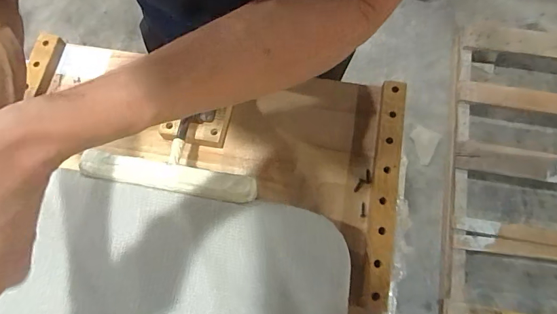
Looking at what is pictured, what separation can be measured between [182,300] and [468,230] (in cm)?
94.8

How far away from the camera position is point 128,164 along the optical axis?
1.494 feet

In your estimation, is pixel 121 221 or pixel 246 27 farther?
pixel 121 221

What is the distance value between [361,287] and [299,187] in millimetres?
145

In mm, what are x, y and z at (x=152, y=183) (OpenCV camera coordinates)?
(-146, 30, 452)

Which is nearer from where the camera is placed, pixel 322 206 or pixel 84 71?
pixel 322 206

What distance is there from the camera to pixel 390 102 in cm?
53.0

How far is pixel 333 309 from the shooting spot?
16.66 inches

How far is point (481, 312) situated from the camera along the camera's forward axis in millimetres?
1039

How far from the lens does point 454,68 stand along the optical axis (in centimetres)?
136.1

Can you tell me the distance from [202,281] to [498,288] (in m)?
1.076

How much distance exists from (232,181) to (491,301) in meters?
1.047

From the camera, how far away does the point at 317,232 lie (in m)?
0.439

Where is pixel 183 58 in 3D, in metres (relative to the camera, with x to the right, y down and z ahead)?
(-0.057, -0.059, 0.233)

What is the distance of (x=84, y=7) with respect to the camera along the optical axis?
1511 millimetres

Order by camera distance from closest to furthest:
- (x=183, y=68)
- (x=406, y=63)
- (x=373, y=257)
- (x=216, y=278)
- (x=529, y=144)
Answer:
(x=183, y=68) < (x=216, y=278) < (x=373, y=257) < (x=529, y=144) < (x=406, y=63)

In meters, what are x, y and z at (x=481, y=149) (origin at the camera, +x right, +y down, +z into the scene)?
(0.638, -0.024, 1.223)

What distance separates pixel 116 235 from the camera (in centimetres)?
43.3

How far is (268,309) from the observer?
413 millimetres

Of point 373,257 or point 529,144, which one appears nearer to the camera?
point 373,257

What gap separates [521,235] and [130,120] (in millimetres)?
1286

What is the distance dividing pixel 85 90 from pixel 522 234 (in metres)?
1.313

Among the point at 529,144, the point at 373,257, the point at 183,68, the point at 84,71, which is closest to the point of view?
the point at 183,68
